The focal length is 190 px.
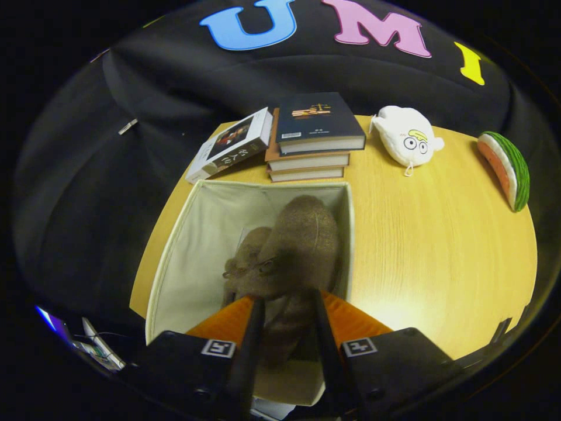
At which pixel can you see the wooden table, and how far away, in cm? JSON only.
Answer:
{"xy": [439, 252], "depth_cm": 25.7}

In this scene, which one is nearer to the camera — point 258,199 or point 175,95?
point 258,199

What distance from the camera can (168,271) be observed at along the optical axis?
176 millimetres

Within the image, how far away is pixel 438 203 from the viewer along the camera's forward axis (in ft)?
1.016

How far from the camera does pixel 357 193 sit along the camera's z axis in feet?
1.240

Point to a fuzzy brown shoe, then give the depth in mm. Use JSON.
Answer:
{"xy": [301, 245], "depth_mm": 150}

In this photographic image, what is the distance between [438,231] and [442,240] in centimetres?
2.1

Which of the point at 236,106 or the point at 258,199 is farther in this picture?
the point at 236,106

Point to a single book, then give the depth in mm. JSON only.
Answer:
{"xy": [231, 143], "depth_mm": 428}

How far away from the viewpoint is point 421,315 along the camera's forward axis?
207 mm

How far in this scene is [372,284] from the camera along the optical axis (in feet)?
0.885

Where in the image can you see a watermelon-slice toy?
[506,169]

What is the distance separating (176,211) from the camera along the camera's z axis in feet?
1.584

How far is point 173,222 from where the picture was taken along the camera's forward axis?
0.462 metres

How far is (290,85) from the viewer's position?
0.545m

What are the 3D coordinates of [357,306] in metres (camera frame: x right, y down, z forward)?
(0.123, 0.178, 0.256)

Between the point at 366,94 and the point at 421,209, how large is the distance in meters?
0.511

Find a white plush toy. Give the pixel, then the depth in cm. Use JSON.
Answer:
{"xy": [407, 141], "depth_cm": 33.1}

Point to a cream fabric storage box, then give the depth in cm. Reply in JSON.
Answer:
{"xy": [187, 257], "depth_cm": 20.8}

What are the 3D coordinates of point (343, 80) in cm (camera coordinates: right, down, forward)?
(20.5, -51.4, 48.6)

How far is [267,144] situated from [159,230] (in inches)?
15.44

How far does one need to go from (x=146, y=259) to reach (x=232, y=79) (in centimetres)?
73.5

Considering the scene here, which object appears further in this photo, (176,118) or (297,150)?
(176,118)
